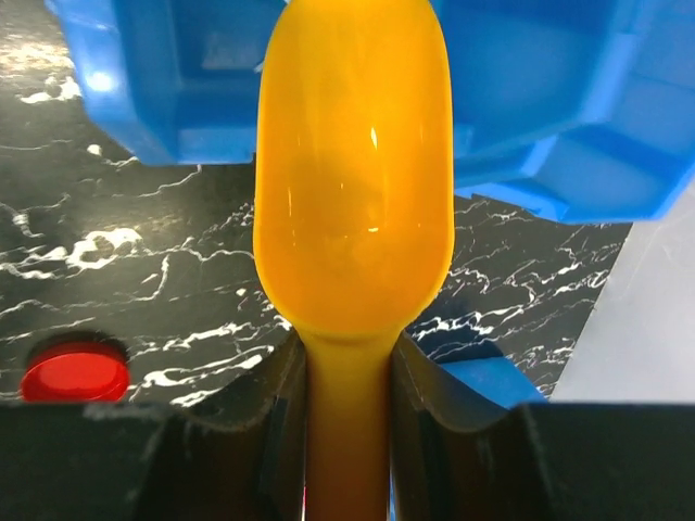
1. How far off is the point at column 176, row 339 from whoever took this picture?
approximately 32.2 cm
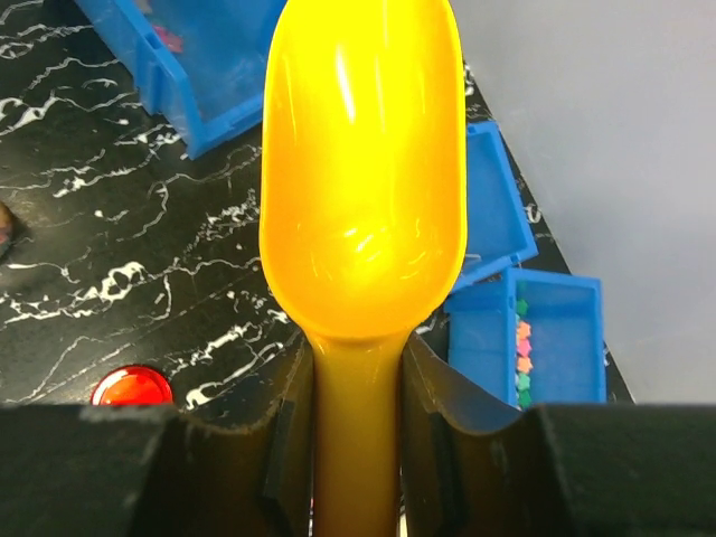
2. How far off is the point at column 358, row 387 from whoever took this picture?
approximately 11.3 cm
